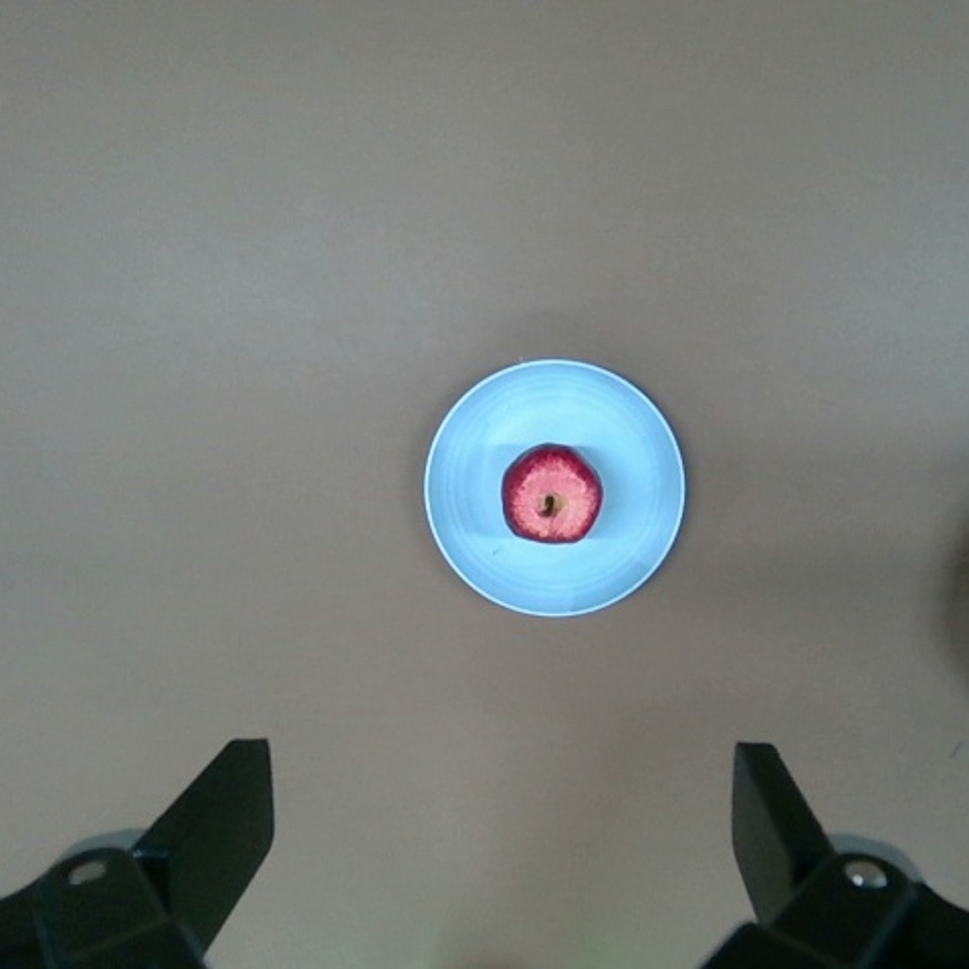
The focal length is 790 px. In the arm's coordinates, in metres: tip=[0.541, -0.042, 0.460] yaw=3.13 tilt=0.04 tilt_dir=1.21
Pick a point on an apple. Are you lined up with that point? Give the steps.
Apple: at (552, 489)
Going straight down, the gripper lands at: (545, 513)
Error right in the picture ~ 0.005 m
Error up in the picture ~ 0.016 m
Picture right, in the arm's axes = (cos(yaw), sin(yaw)) = (cos(3.13), sin(3.13)) = (-1.000, 0.012)
Picture up, in the arm's axes = (-sin(yaw), cos(yaw)) = (-0.012, -1.000)
Move = error right * picture right + error up * picture up = 0.005 * (-1.000, 0.012) + 0.016 * (-0.012, -1.000) = (-0.005, -0.016) m
Target = tip + move = (0.541, -0.042) + (-0.005, -0.016) = (0.536, -0.058) m
Length of the move = sqrt((-0.005)**2 + (-0.016)**2) = 0.017 m
Lined up (within 0.02 m)? 0.017 < 0.02, so yes
